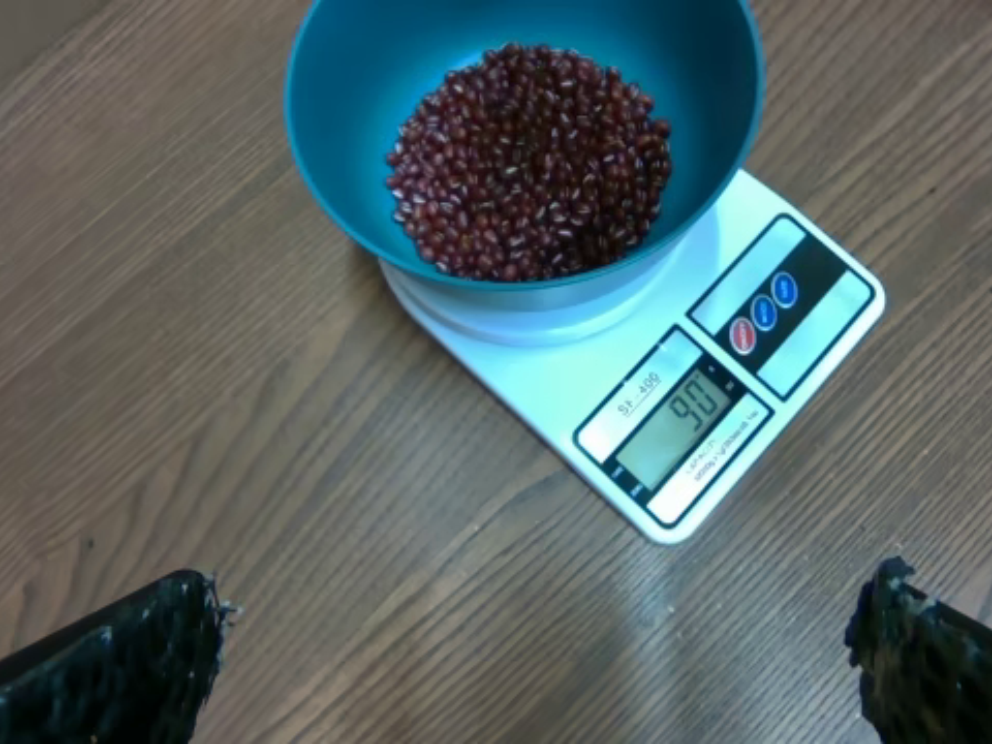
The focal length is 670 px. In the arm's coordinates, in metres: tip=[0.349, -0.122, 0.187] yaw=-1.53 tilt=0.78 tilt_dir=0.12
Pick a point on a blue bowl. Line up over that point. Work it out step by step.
Blue bowl: at (375, 52)
Spot straight below the gripper: (577, 600)
Error right in the picture: about -0.080 m
Error up in the picture: about 0.214 m
Picture right, in the arm's axes = (cos(yaw), sin(yaw)) = (cos(-1.53), sin(-1.53)) = (0.041, -0.999)
Picture up, in the arm's axes = (-sin(yaw), cos(yaw)) = (0.999, 0.041)
Move = error right * picture right + error up * picture up = -0.080 * (0.041, -0.999) + 0.214 * (0.999, 0.041) = (0.211, 0.089) m
Target = tip + move = (0.349, -0.122) + (0.211, 0.089) = (0.560, -0.033) m
Distance to move = sqrt(0.211^2 + 0.089^2) = 0.229 m
Lined up before the move (within 0.02 m)? 0.229 >= 0.02, so no
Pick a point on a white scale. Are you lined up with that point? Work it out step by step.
White scale: at (660, 375)
Spot straight below the gripper: (577, 600)
Error right in the picture: about 0.035 m
Error up in the picture: about 0.091 m
Picture right, in the arm's axes = (cos(yaw), sin(yaw)) = (cos(-1.53), sin(-1.53)) = (0.041, -0.999)
Picture up, in the arm's axes = (-sin(yaw), cos(yaw)) = (0.999, 0.041)
Move = error right * picture right + error up * picture up = 0.035 * (0.041, -0.999) + 0.091 * (0.999, 0.041) = (0.092, -0.031) m
Target = tip + move = (0.349, -0.122) + (0.092, -0.031) = (0.441, -0.153) m
Distance to move = sqrt(0.092^2 + (-0.031)^2) = 0.097 m
Lined up (within 0.02 m)? 0.097 >= 0.02, so no
